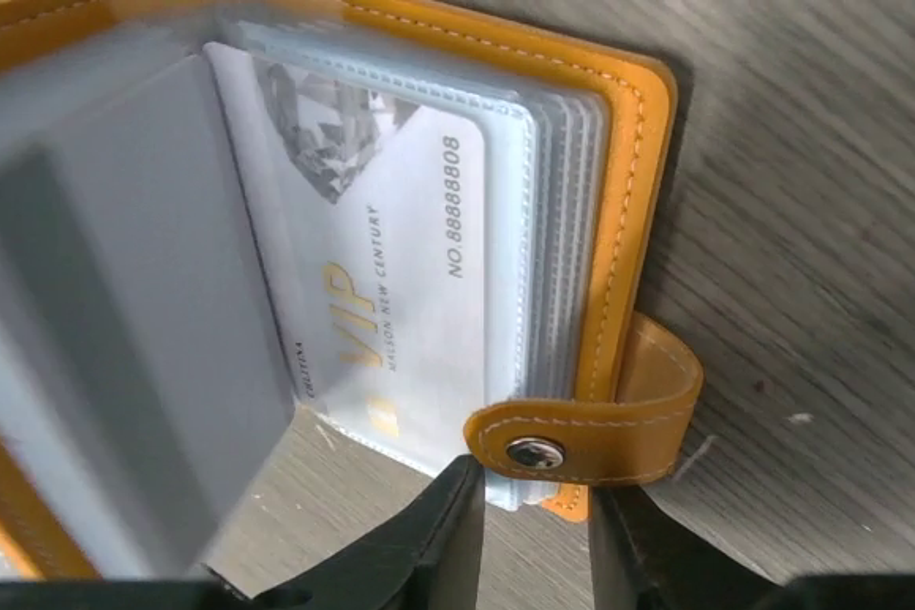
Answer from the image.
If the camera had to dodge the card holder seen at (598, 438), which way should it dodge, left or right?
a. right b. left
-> b
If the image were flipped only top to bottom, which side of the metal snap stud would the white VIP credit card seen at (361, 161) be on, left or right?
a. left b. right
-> a
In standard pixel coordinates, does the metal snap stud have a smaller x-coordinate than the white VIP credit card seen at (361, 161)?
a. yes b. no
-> b
